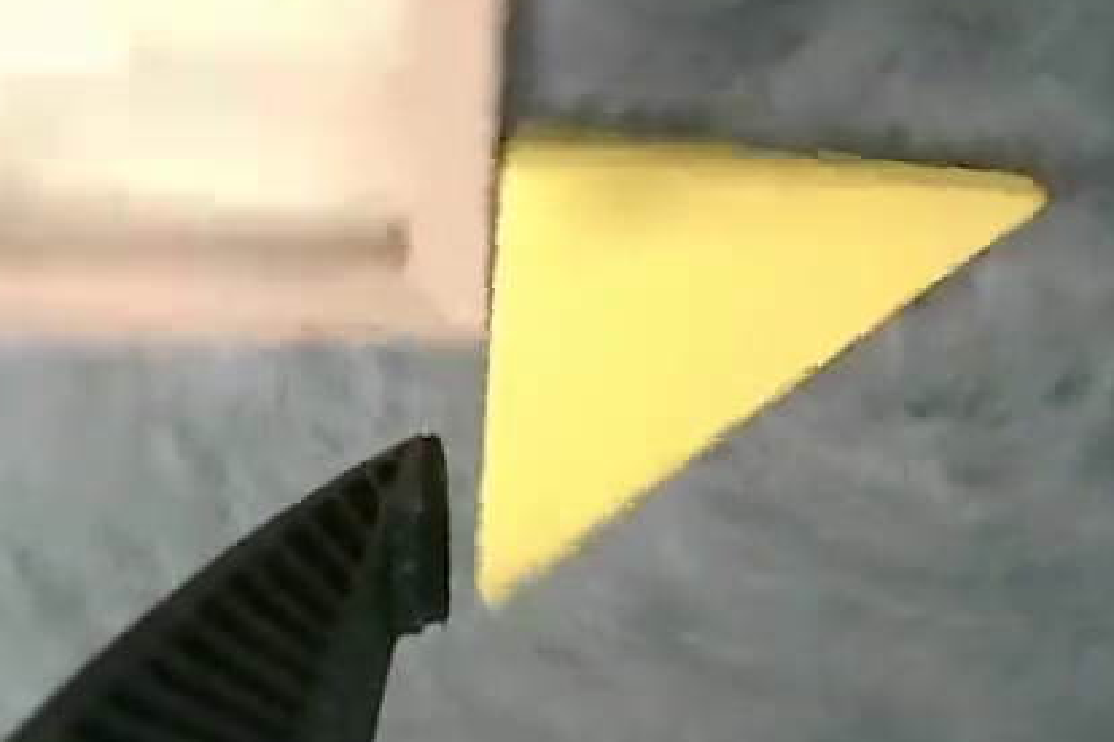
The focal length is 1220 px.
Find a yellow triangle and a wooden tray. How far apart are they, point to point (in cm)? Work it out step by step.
Yellow triangle: pixel (674, 280), depth ≈ 16.3 cm
Wooden tray: pixel (95, 38), depth ≈ 15.6 cm
Offset across the image ≈ 8.1 cm
Depth offset = 16.3 - 15.6 = 0.7 cm
Total distance = sqrt(offset across the image^2 + depth offset^2) = sqrt(8.1^2 + 0.7^2) = 8.1 cm
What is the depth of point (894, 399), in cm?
17.6
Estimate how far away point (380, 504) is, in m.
0.113
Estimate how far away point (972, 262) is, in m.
0.166
